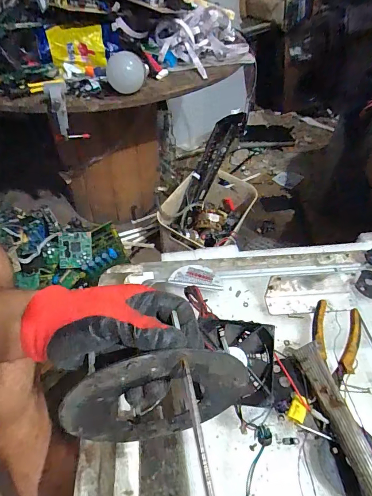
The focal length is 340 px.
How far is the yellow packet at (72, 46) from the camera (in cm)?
62.9
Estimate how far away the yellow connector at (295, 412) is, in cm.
38.1
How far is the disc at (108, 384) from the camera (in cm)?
31.7
